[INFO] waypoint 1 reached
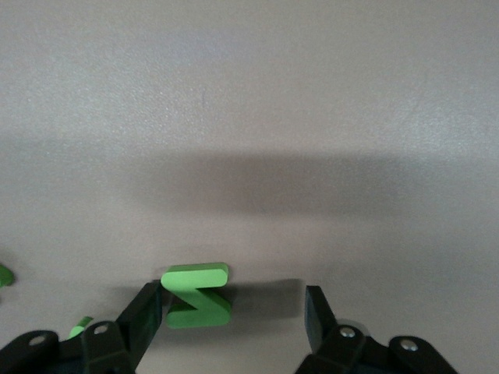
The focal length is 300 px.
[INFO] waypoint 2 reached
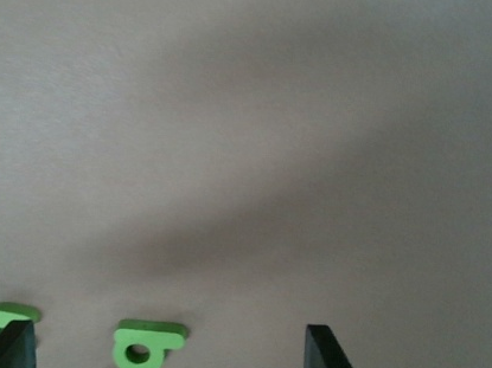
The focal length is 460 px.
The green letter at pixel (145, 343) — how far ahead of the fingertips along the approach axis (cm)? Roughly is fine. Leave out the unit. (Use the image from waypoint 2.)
5

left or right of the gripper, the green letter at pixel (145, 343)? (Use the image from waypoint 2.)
left

